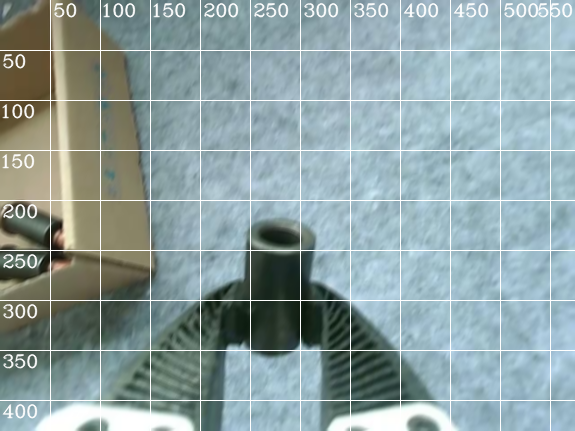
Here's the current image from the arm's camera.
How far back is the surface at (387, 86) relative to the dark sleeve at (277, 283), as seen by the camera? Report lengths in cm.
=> 9.1 centimeters
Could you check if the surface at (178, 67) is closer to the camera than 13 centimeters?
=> no
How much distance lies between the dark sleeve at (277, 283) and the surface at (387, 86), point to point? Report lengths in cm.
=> 12.9 centimeters
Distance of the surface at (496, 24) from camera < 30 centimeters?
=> yes
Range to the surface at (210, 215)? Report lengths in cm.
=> 20.6 centimeters
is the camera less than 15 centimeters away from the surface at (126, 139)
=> no
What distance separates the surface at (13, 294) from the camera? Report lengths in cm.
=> 17.8 centimeters
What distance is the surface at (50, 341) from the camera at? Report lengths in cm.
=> 22.0 centimeters
